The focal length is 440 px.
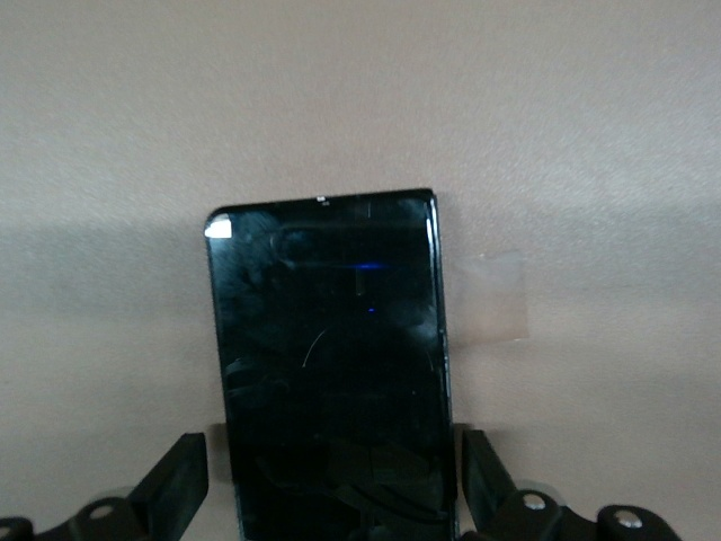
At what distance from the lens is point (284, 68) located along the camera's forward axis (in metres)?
0.14

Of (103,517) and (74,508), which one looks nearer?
(103,517)

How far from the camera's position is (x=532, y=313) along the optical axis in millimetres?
145

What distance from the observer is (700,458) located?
15.0cm

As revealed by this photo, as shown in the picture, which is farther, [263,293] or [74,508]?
[74,508]

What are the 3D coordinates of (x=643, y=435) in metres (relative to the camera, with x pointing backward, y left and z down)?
(-0.149, -0.097, 0.055)

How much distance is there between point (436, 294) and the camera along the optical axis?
0.435 feet

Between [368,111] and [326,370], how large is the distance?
83 millimetres

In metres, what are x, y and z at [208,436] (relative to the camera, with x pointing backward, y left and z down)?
(-0.153, 0.054, 0.057)

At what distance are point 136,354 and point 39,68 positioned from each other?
9.8 cm

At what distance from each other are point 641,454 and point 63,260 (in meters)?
0.21

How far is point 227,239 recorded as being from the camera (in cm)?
13.4

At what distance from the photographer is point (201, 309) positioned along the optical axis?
0.15 metres

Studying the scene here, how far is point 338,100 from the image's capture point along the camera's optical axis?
13.9cm

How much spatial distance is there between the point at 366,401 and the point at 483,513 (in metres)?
0.04

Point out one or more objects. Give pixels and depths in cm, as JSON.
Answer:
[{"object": "long black glossy phone", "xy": [327, 338], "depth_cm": 13.5}]

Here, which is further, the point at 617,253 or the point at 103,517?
the point at 617,253

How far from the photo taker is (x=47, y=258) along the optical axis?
0.479 feet
